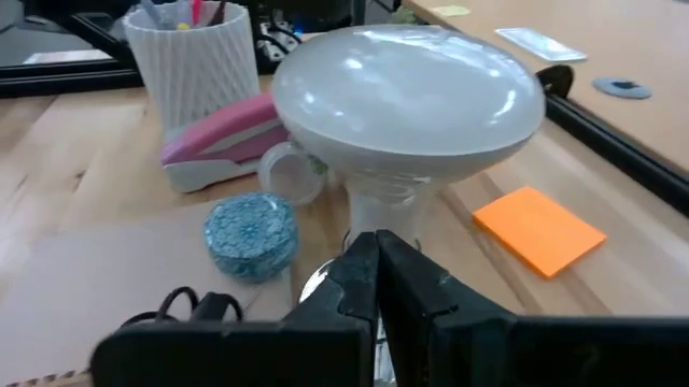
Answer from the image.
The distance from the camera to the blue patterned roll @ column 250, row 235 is 23 cm.
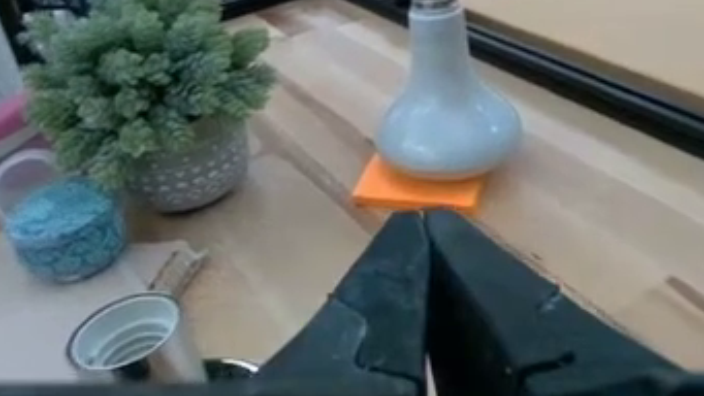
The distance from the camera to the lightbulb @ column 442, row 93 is 39 cm.
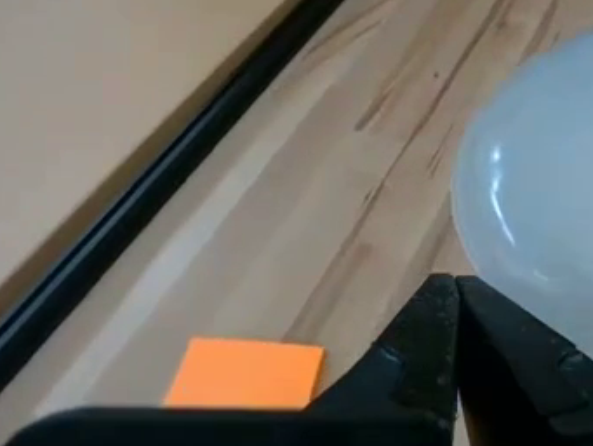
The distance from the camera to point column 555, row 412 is 5 cm.
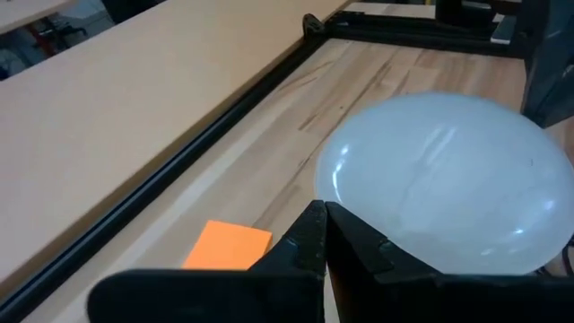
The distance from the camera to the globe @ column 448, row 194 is 11 cm.
